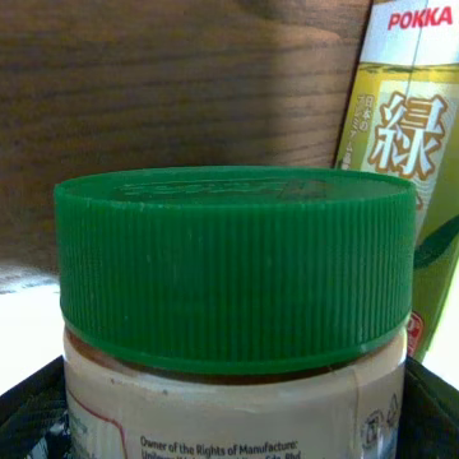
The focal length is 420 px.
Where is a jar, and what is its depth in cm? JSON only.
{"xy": [237, 265], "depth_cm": 5.7}
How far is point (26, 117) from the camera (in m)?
0.098
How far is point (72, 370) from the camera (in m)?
0.070
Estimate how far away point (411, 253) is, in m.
0.073
